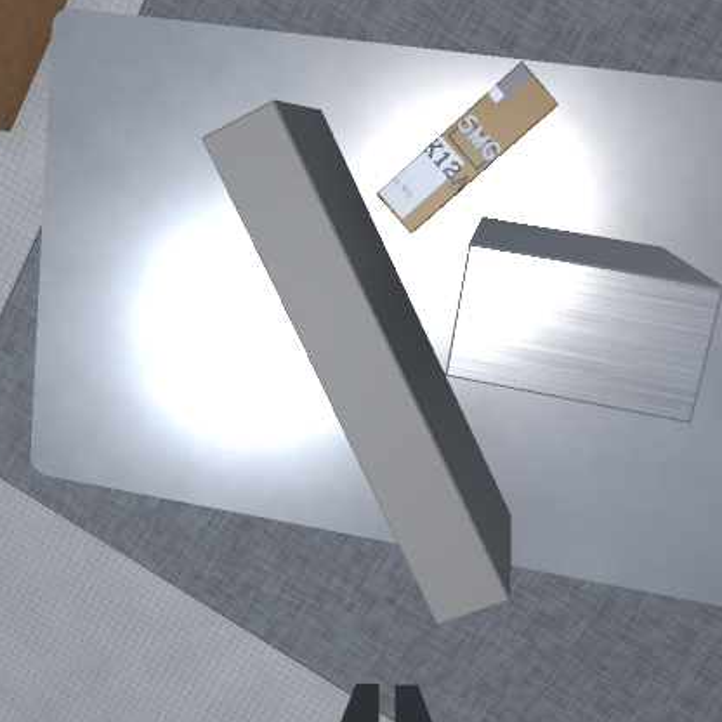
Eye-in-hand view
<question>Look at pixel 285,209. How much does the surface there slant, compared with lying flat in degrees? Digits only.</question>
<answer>0</answer>
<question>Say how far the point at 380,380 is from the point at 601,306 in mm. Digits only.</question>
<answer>85</answer>
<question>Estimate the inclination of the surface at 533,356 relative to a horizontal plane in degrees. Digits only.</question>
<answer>0</answer>
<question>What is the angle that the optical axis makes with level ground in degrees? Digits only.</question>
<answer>74</answer>
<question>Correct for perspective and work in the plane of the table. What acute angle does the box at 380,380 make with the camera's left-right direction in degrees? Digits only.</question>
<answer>64</answer>
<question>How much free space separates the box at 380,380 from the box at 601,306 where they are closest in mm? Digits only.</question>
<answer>19</answer>
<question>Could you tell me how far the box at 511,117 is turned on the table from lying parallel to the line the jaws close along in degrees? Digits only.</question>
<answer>42</answer>
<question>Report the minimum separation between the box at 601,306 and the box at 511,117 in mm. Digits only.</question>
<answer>14</answer>
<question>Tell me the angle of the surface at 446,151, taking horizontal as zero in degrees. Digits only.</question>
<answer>0</answer>
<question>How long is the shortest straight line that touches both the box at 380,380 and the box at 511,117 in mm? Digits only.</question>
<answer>10</answer>
